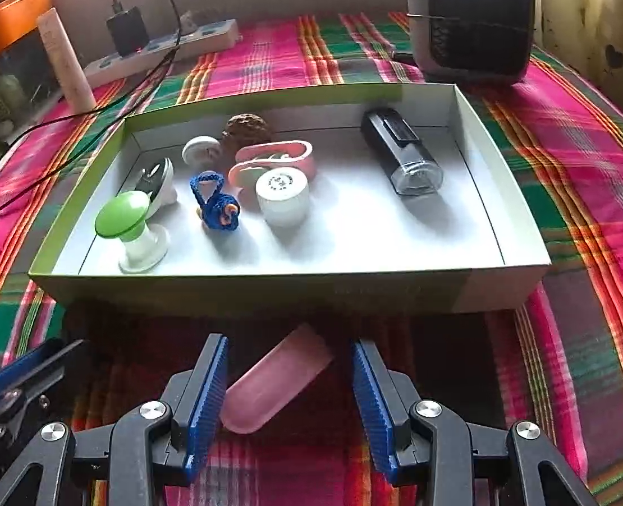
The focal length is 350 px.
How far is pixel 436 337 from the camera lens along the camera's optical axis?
0.138m

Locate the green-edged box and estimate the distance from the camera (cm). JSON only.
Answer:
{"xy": [502, 285], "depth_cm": 12.4}

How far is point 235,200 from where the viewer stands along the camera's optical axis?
179 millimetres

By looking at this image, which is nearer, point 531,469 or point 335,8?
point 531,469

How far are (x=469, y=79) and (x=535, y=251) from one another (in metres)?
0.217

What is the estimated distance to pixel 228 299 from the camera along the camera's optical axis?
0.135 metres

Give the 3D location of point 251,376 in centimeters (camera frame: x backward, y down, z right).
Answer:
(-11.9, 4.5, -2.1)

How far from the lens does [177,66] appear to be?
0.367m

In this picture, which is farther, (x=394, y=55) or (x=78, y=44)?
(x=78, y=44)

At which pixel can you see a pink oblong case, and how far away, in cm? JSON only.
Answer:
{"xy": [278, 377], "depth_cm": 11.9}

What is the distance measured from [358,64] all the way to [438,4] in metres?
0.104

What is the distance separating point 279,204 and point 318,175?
4.5cm

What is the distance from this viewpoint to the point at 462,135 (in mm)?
199

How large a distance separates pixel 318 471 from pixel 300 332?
0.055 metres

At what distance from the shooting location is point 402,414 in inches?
3.05

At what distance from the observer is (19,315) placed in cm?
16.3

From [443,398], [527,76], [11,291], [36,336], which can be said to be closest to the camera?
[443,398]

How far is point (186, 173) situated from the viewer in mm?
218

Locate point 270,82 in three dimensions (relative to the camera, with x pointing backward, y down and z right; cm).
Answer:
(-29.6, -16.1, -3.7)
